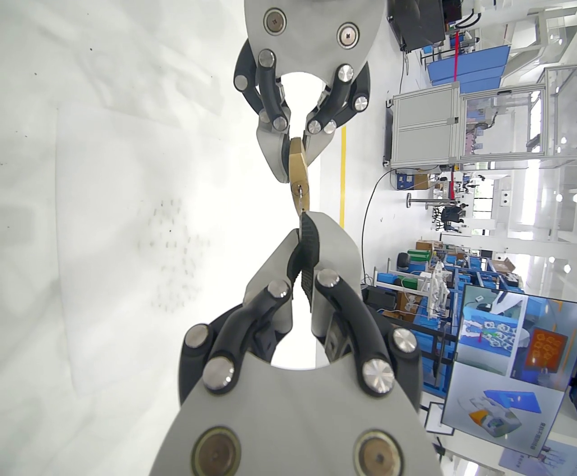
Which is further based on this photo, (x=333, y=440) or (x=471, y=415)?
(x=471, y=415)

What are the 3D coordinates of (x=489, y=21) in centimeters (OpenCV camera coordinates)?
(465.4, -492.4, 445.3)

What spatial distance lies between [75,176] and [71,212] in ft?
0.119

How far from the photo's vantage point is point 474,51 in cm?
473.4

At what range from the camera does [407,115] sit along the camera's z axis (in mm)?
2785

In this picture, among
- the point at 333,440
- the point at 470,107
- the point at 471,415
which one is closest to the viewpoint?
the point at 333,440

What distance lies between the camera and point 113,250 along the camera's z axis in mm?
223

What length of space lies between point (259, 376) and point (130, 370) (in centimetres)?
28.9

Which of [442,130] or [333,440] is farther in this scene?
[442,130]

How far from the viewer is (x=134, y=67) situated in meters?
0.223

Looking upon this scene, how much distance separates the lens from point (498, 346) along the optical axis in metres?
1.546

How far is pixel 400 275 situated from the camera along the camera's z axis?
3386mm

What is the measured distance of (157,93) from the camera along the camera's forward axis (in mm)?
244

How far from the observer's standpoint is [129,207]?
0.231 metres

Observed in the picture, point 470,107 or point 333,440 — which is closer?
point 333,440

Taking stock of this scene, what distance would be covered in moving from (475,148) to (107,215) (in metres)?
3.432

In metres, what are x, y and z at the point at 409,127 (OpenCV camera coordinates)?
(1.527, -1.318, 2.774)

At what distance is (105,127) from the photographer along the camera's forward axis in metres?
0.209

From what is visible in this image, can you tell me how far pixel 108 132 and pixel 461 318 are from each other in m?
2.319

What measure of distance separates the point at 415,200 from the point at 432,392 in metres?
3.166

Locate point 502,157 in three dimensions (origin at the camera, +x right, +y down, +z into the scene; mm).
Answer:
(2168, -734, 2114)

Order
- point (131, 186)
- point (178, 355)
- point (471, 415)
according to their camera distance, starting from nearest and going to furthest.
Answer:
point (131, 186)
point (178, 355)
point (471, 415)

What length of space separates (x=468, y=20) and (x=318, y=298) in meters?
4.804
